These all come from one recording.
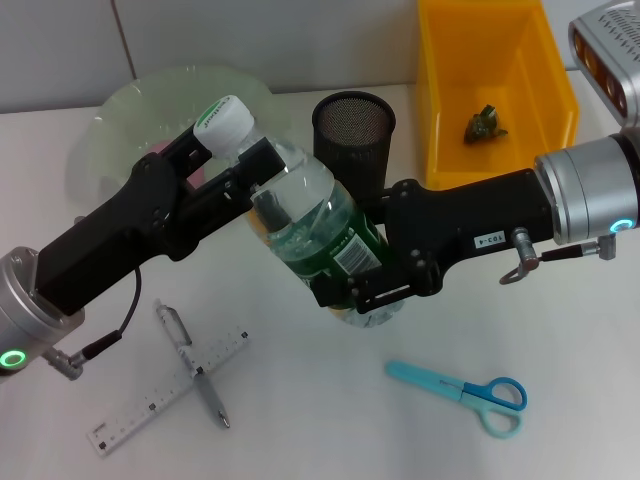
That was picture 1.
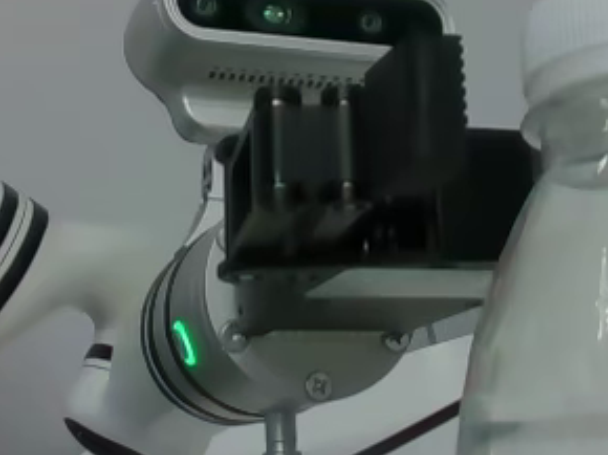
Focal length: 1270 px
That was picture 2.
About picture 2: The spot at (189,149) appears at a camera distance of 761 mm.
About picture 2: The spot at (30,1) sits 728 mm from the camera.
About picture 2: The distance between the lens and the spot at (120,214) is 767 mm.
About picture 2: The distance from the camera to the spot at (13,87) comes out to 740 mm.
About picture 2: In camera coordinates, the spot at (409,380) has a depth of 763 mm.
